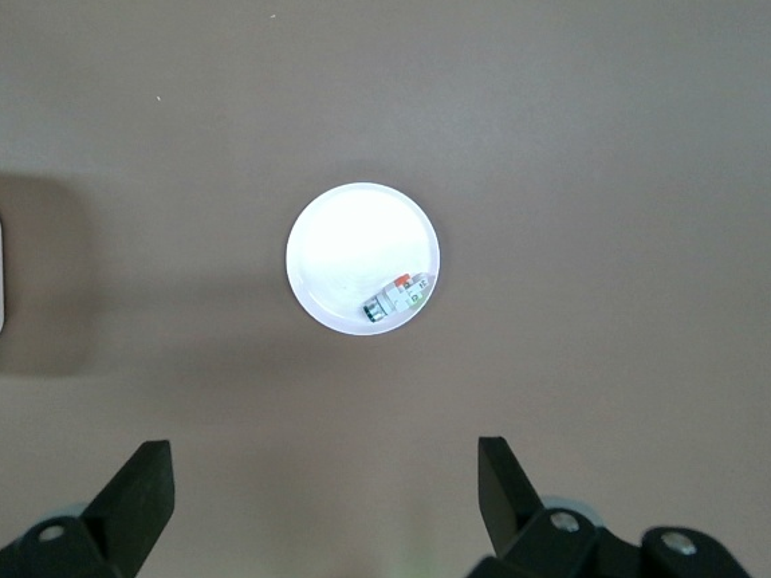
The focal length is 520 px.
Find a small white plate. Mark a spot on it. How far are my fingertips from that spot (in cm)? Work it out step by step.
Where the fingertips would meet: at (325, 448), depth ≈ 16.4 cm
Small white plate: at (364, 236), depth ≈ 63.2 cm
Ahead = object depth - fingertip depth = 63.2 - 16.4 = 46.8 cm
Right of the fingertips ≈ 1.6 cm
Down from the fingertips ≈ -8.8 cm
Distance = √(ahead² + right² + down²) = √(46.8² + 1.6² + (-8.8)²) = 47.6 cm
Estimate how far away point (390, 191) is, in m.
0.616
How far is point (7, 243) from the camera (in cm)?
64.1
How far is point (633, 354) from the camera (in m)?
0.652
